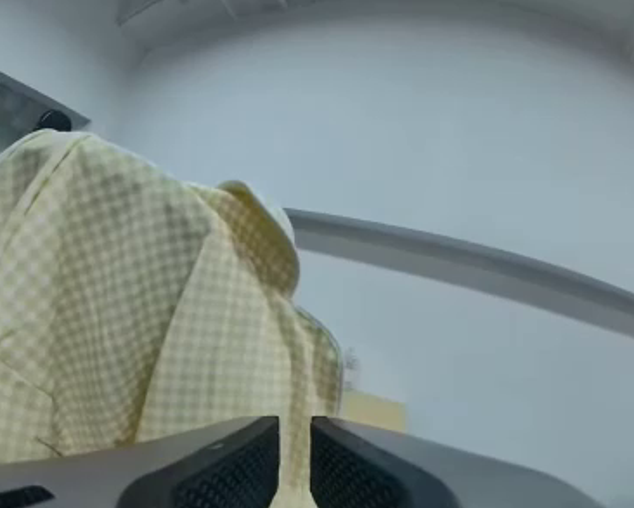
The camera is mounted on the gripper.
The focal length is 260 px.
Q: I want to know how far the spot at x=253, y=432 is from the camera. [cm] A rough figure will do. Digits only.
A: 8
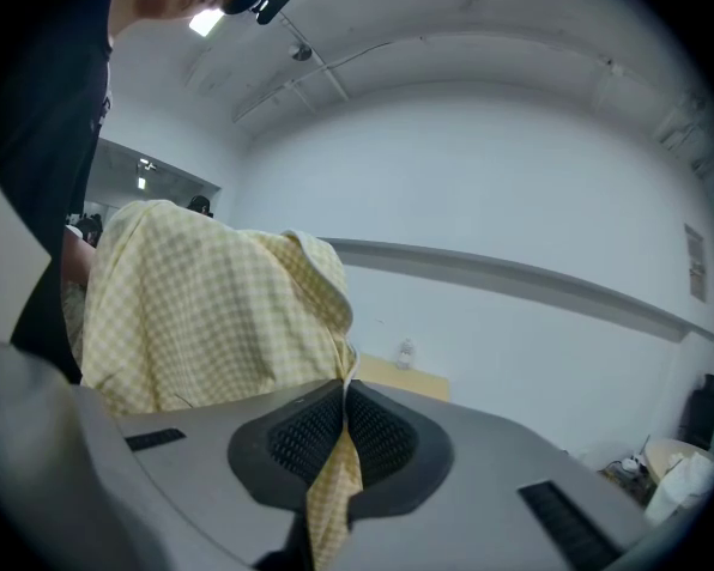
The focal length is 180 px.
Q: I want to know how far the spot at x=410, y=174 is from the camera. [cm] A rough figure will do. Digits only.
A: 108
